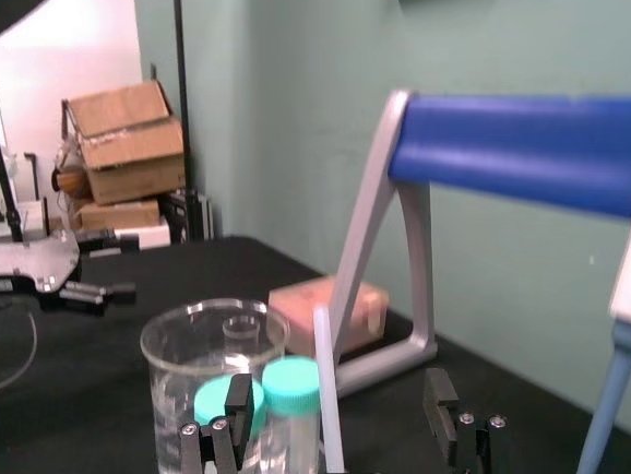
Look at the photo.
Query: For pixel (268, 7) and pixel (560, 69), how much farther from the camera is the first?
Result: 0.619 meters.
Query: Give me the range from the camera to pixel (579, 313).
Result: 0.638 meters.
Query: Range to pixel (591, 307)?
Result: 0.622 meters.
Query: Pixel (407, 400) — depth?
Result: 0.400 meters.
Query: Does the camera see pixel (52, 155) at a greater distance than pixel (345, 146)?
Result: Yes.
Query: Pixel (52, 155) and pixel (579, 313): distance?
Result: 2.637 meters.
